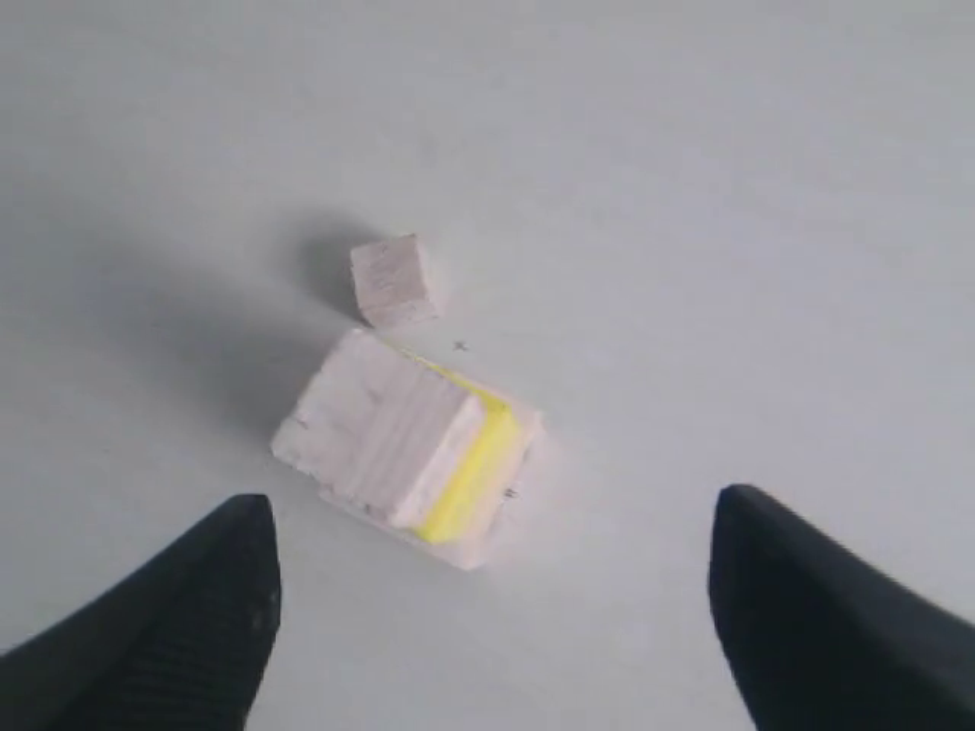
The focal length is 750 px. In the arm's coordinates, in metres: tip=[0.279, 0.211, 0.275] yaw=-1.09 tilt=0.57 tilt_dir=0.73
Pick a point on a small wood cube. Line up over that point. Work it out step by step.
Small wood cube: pixel (390, 270)
Where the gripper would land: (561, 501)
Offset right in the picture ≈ -0.094 m
Offset up in the picture ≈ 0.126 m
Picture right, in the arm's axes = (cos(yaw), sin(yaw)) = (cos(-1.09), sin(-1.09)) = (0.462, -0.887)
Picture up, in the arm's axes = (-sin(yaw), cos(yaw)) = (0.887, 0.462)
Move = offset right × picture right + offset up × picture up = -0.094 × (0.462, -0.887) + 0.126 × (0.887, 0.462) = (0.068, 0.142) m
New position = tip + move = (0.279, 0.211) + (0.068, 0.142) = (0.347, 0.353) m
Distance to move = √(0.068² + 0.142²) = 0.157 m
Lined up before the move (within 0.02 m)? 0.157 ≥ 0.02, so no
